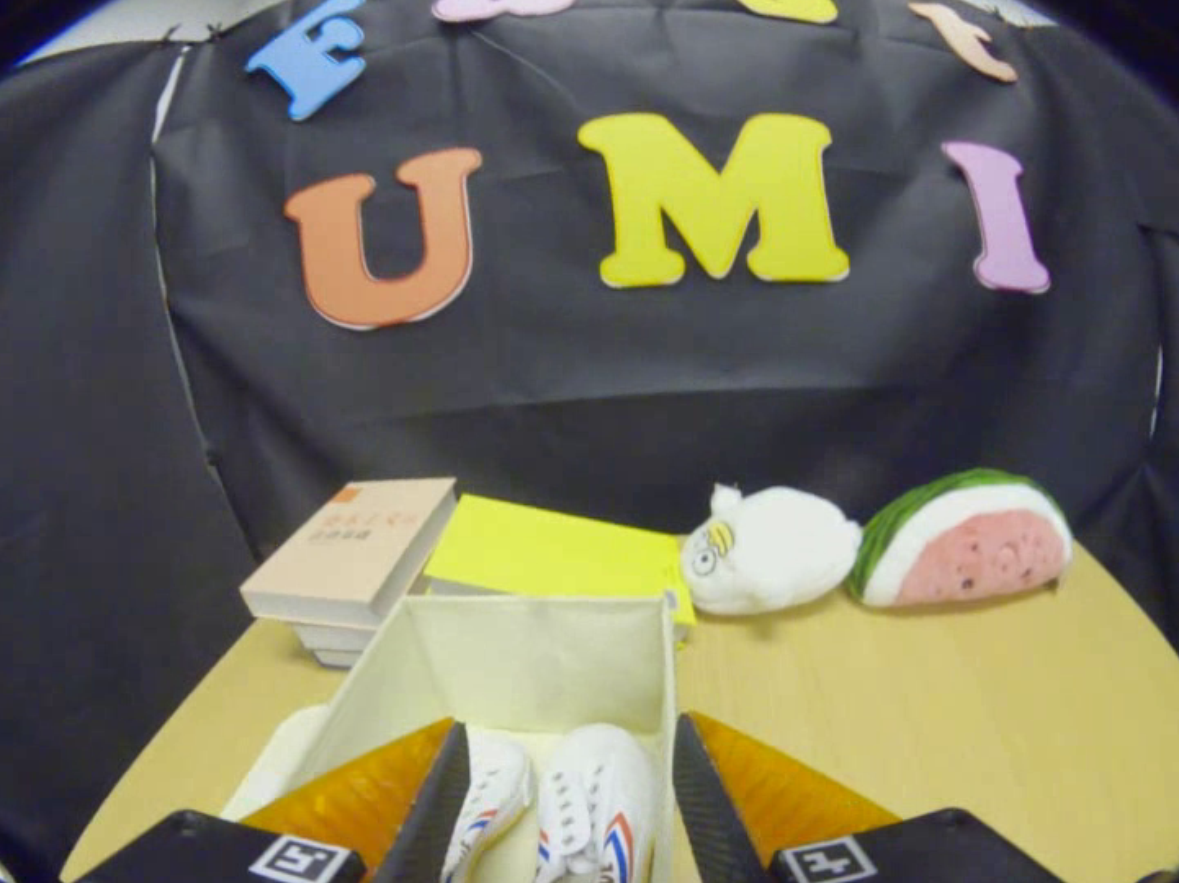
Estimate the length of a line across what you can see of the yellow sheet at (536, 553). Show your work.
True span ≈ 25.3 cm
Endpoints: (442, 536), (682, 580)
Span in the image = √((682 - 442)² + (580 - 536)²) = 244 px
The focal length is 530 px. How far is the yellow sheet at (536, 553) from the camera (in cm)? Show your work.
Distance from the camera = focal length × true span / span in the image = 530 × 25.3 / 244 = 55.0 cm
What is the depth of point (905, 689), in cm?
39.0
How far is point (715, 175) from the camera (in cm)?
54.6
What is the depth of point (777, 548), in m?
0.48
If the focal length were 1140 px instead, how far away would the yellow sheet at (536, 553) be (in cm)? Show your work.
Distance from the camera = focal length × true span / span in the image = 1140 × 25.3 / 244 = 118.2 cm
